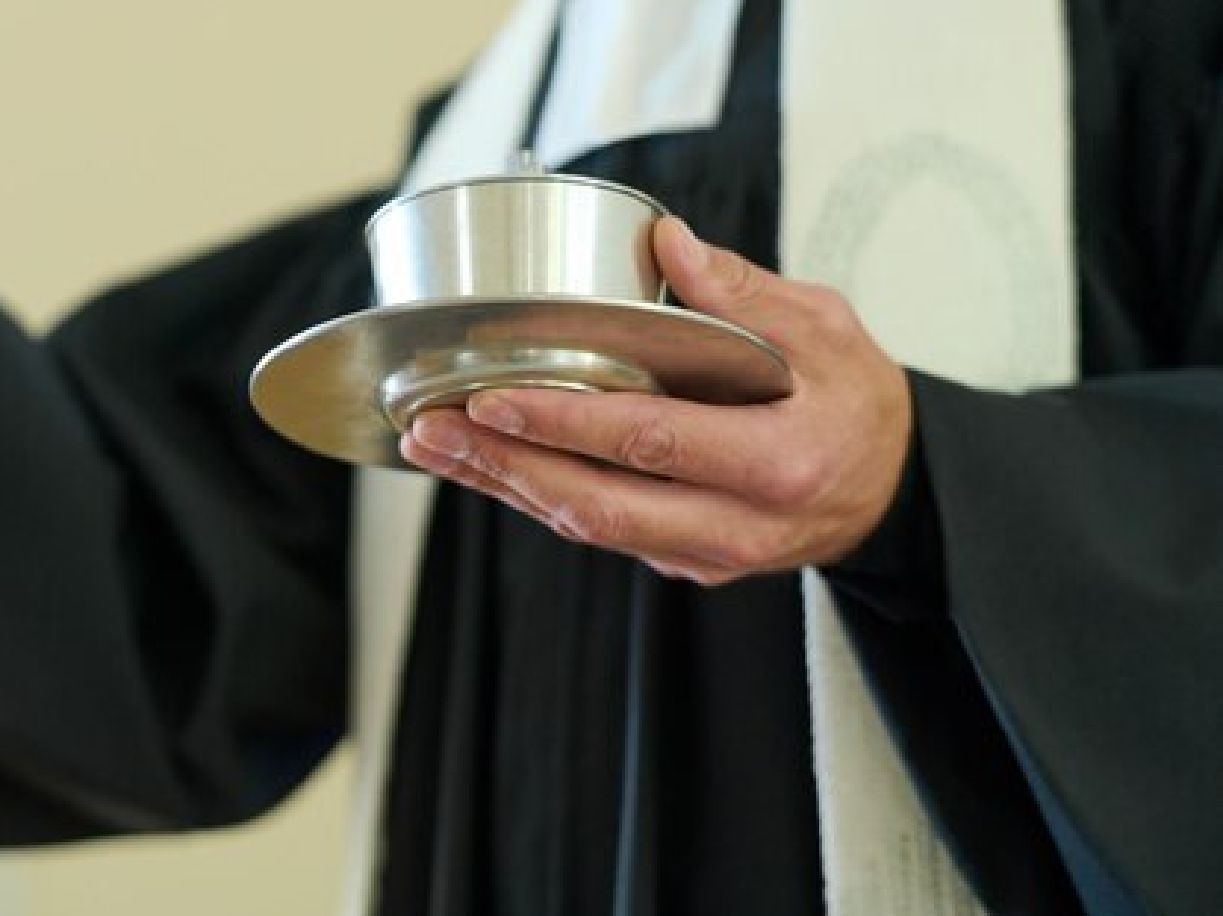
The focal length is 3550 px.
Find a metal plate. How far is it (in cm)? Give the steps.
Position in the image: (487, 351)
Edge pixels: (251, 387), (770, 346)
Span in the image = √((770 − 251)² + (387 − 346)²) = 521 px
Real span ≈ 15.2 cm
Depth = focal length × real span / span in the image = 3550 × 15.2 / 521 = 103.6 cm
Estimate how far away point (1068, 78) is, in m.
1.39
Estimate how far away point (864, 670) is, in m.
1.23
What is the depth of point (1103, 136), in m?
1.38
